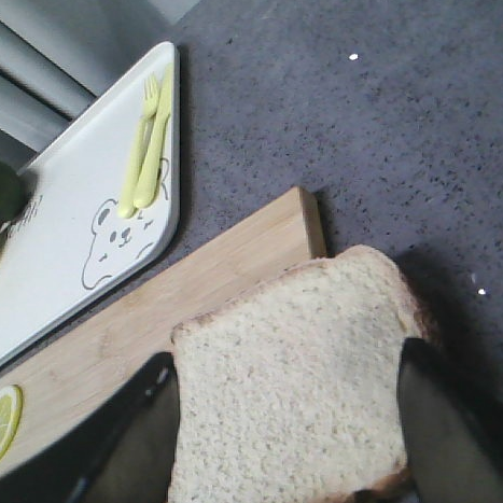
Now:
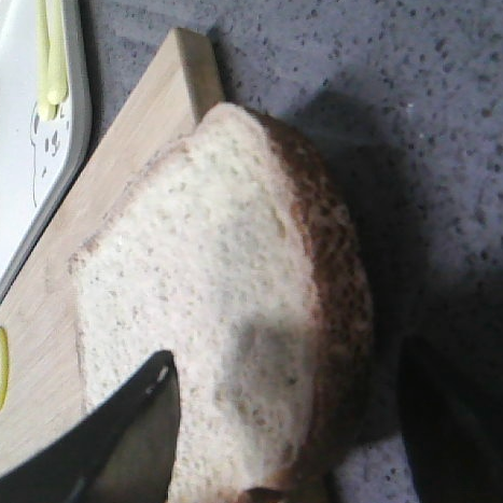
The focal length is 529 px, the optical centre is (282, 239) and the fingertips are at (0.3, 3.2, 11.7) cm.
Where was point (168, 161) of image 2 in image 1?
[305, 271]
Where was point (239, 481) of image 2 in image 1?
[348, 487]
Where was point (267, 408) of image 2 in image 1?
[379, 438]
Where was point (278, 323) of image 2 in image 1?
[396, 383]
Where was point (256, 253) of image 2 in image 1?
[381, 338]
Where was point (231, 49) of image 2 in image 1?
[332, 208]
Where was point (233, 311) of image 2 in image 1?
[355, 374]
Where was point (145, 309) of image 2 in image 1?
[263, 369]
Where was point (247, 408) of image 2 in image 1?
[360, 438]
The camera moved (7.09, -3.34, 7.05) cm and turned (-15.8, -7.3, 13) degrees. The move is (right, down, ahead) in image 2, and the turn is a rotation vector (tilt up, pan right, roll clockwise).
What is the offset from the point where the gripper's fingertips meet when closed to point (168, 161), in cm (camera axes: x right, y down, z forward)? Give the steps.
Match in image 1: (305, 271)
Lens distortion: small
Without the rotation = (305, 271) rotated by (15.8, 7.3, -13) degrees = (364, 110)
Shift in x = 364 − 168 = 196 px
Pixels from centre = 364 − 282 = 82 px
Depth = (focal length × move right − pixels from centre × move ahead) / shift = (529 × 7.09 − 82 × 7.05) / 196 = (3750.61 − 578.1) / 196 = 3172.51 / 196 = 16.2 cm
Right of the camera = (x − centre x) × depth / focal length = (168 − 282) × 16.2 / 529 = -3.5 cm
Down from the camera = (y − centre y) × depth / focal length = (161 − 239) × 16.2 / 529 = -2.4 cm
Offset = (right, down, depth) − fingertips = (-3.5, -2.4, 16.2) − (0.3, 3.2, 11.7) = (-3.8, -5.6, 4.5) cm
Would closing now pinch that exact spot? no
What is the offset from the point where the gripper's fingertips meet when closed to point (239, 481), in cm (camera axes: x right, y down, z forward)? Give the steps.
Match in image 1: (348, 487)
Lens distortion: small
Without the rotation = (348, 487) rotated by (15.8, 7.3, -13) degrees = (446, 304)
Shift in x = 446 − 239 = 207 px
Pixels from centre = 446 − 282 = 164 px
Depth = (focal length × move right − pixels from centre × move ahead) / shift = (529 × 7.09 − 164 × 7.05) / 207 = (3750.61 − 1156.2) / 207 = 2594.41 / 207 = 12.5 cm
Right of the camera = (x − centre x) × depth / focal length = (239 − 282) × 12.5 / 529 = -1.0 cm
Down from the camera = (y − centre y) × depth / focal length = (481 − 239) × 12.5 / 529 = 5.7 cm
Offset = (right, down, depth) − fingertips = (-1.0, 5.7, 12.5) − (0.3, 3.2, 11.7) = (-1.3, 2.5, 0.8) cm
Would closing now pinch that exact spot? no
